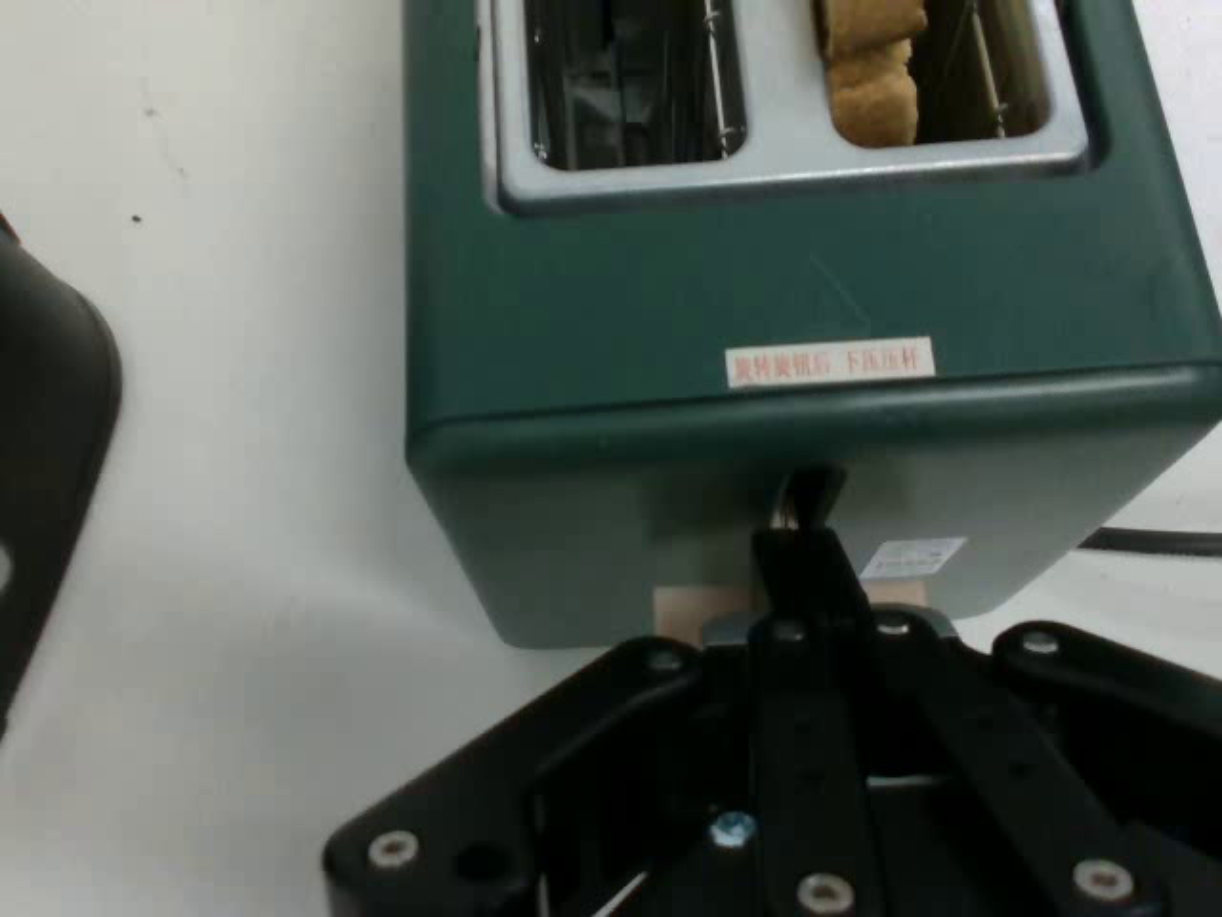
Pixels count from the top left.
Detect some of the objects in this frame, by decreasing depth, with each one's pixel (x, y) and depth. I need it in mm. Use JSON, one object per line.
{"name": "black plastic object", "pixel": [1106, 539], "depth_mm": 313}
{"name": "black plastic object", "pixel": [60, 367], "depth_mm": 306}
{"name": "bread slice", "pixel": [873, 92], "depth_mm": 181}
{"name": "green toaster", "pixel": [655, 285], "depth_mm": 173}
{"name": "black plastic object", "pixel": [850, 757], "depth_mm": 113}

